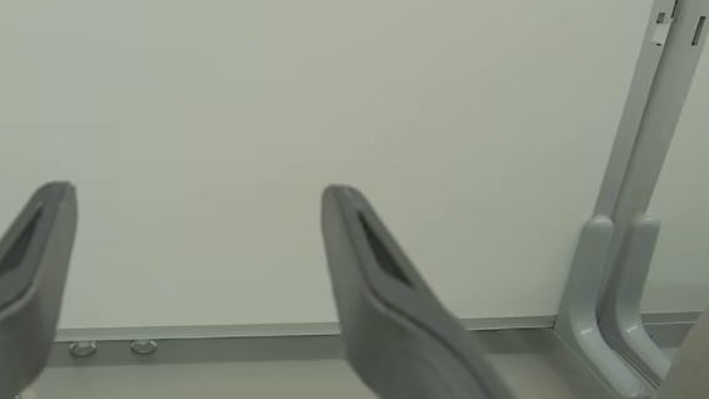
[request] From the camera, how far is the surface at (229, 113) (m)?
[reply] 0.672 metres
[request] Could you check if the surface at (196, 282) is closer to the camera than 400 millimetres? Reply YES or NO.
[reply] NO
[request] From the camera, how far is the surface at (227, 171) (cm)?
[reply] 70.3 centimetres
